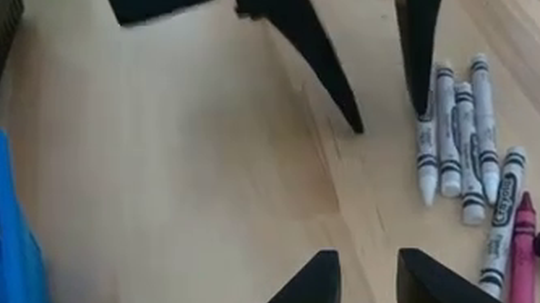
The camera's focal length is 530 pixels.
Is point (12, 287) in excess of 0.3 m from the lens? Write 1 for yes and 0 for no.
0

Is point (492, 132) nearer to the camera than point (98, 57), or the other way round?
The closer one is point (492, 132).

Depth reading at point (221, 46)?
That's 0.295 m.

